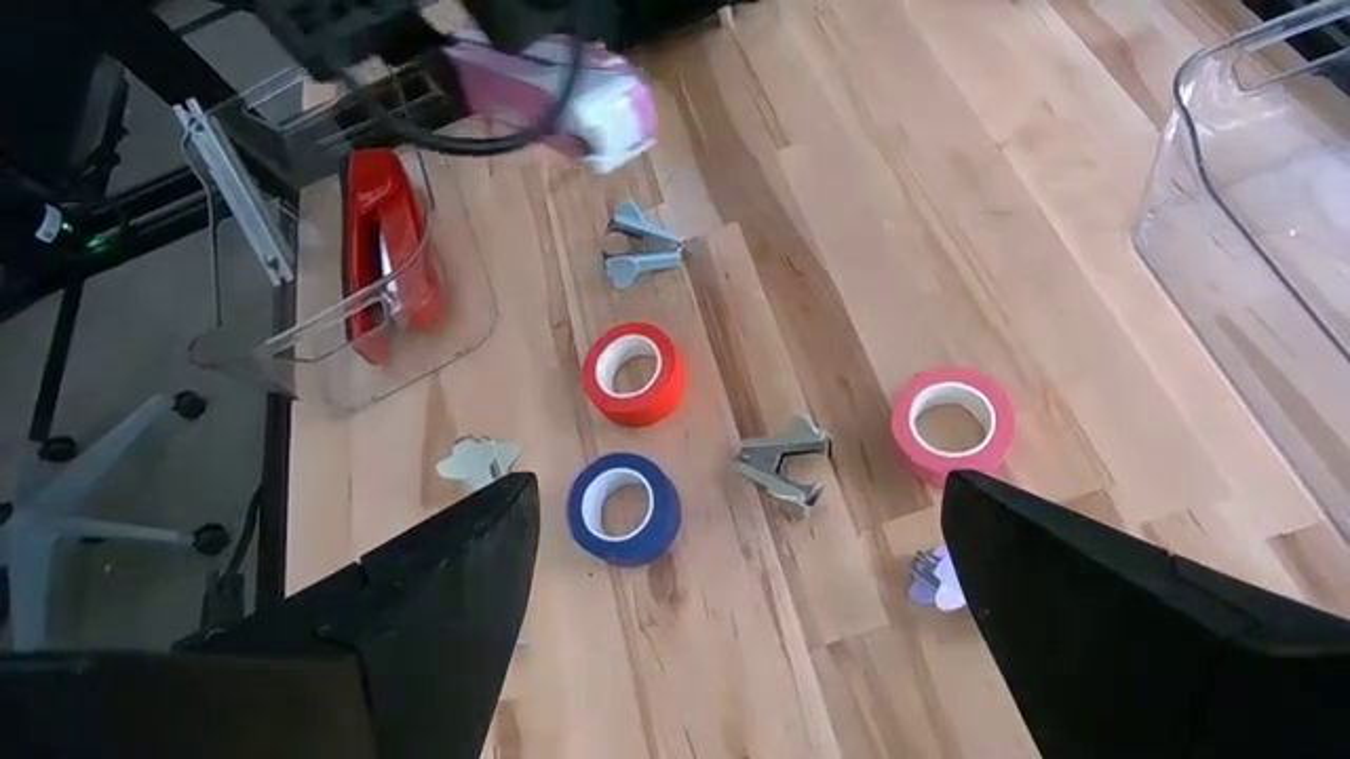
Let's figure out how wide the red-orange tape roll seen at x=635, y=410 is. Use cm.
Approx. 6.4 cm.
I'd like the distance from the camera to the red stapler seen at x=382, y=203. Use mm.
Approx. 529 mm.
